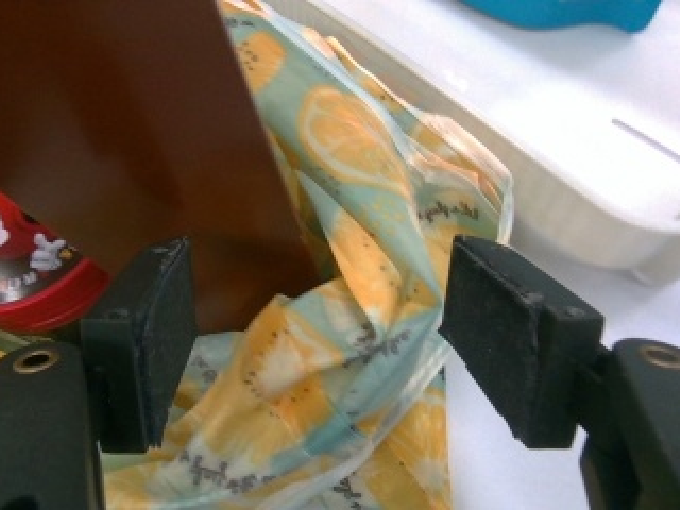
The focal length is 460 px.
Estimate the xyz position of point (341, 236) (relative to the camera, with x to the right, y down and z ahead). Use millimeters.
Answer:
(0, -5, 129)

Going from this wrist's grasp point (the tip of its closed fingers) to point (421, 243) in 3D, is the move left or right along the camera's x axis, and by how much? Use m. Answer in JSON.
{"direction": "right", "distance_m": 0.025}

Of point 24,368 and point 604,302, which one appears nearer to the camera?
point 24,368

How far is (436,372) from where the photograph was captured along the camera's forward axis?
0.536 feet

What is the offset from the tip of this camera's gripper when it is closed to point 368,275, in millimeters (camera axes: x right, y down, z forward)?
(10, -1, 12)

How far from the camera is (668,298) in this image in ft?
0.604

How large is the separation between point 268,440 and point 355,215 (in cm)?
6.4

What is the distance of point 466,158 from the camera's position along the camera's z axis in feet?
0.616

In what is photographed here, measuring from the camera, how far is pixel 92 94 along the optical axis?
6.9cm

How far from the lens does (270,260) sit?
0.123m

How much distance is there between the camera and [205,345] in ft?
0.482

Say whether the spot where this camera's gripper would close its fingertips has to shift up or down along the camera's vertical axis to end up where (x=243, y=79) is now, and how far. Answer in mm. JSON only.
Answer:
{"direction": "up", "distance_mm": 36}

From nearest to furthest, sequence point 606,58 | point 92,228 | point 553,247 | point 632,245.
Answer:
point 92,228 → point 632,245 → point 553,247 → point 606,58

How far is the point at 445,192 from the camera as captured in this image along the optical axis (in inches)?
7.45

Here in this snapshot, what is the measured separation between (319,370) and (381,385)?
0.016 m

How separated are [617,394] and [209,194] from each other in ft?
0.256

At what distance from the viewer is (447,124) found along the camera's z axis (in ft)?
0.656

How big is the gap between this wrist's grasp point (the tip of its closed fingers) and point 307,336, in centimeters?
1.5

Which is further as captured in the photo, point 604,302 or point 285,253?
point 604,302

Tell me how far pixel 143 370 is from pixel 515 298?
5.9 centimetres

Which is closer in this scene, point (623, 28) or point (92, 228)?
point (92, 228)

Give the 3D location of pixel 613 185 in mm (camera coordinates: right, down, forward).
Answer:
(115, -29, 207)

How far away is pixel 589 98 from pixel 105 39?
0.762 ft

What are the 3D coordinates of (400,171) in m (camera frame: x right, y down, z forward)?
(0.018, -0.026, 0.143)

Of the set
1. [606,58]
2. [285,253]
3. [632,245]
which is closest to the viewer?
[285,253]

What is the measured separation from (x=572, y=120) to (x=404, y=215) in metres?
0.138

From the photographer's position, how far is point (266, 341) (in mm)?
113
